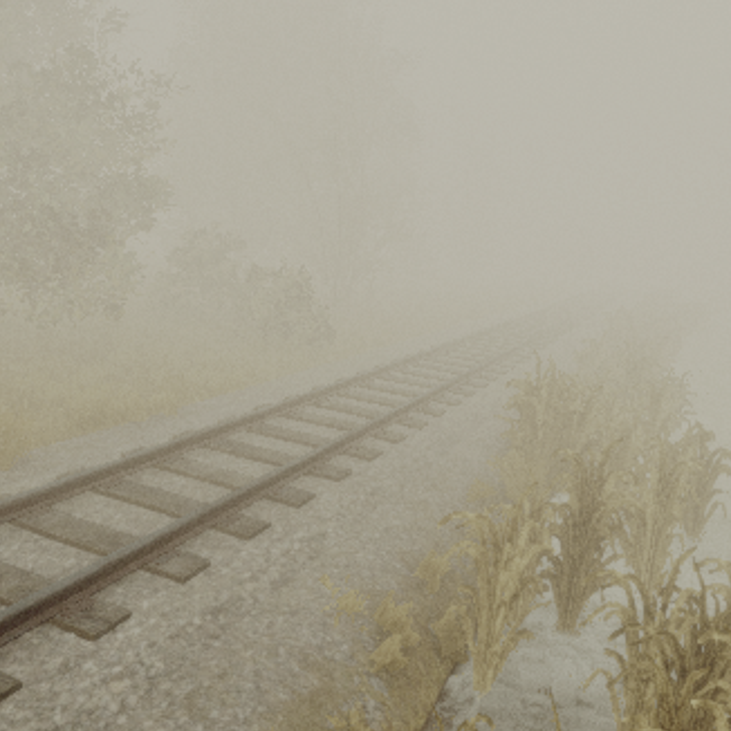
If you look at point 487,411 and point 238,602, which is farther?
point 487,411

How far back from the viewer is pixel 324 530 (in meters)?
7.79

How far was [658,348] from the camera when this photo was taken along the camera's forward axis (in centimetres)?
1955

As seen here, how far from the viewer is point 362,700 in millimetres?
5666

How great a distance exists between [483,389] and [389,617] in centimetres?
925

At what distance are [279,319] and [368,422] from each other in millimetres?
9726

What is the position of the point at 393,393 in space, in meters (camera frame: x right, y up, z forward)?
(0.55, -0.47, 13.90)

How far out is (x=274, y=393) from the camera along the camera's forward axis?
13607 millimetres

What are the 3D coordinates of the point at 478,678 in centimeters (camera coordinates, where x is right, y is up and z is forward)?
(98, -265, 648)

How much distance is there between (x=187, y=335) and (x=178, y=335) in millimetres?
569

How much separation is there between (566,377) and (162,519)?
764 centimetres

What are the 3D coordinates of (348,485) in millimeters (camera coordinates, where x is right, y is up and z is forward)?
(-195, -1407, 8928)

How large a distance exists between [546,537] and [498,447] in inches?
176

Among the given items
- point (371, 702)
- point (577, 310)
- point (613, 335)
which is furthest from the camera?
point (577, 310)

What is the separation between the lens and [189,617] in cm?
588

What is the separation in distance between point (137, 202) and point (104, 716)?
1552cm

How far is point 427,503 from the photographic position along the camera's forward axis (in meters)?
9.03

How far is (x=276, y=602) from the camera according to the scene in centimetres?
646

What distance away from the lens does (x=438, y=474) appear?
1012 cm

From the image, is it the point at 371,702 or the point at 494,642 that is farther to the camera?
the point at 494,642

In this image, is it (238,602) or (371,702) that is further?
(238,602)

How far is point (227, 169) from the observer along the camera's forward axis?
3138cm

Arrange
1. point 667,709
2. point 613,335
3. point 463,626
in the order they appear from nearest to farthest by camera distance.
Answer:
point 667,709, point 463,626, point 613,335
